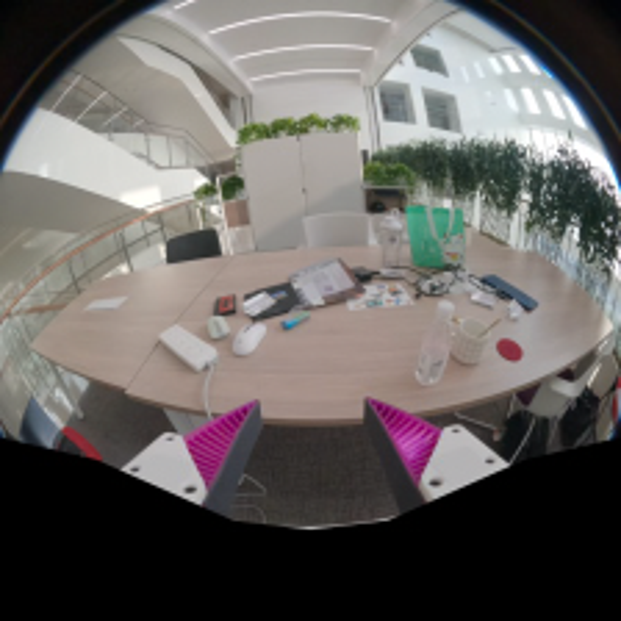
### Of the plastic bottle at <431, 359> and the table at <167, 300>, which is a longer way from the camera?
table

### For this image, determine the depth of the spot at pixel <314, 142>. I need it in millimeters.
2529

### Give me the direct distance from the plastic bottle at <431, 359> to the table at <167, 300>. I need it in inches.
39.0

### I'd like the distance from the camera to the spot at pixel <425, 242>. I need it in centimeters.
87.8

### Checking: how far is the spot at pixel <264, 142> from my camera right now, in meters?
2.500

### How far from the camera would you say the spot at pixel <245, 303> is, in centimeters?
75.8

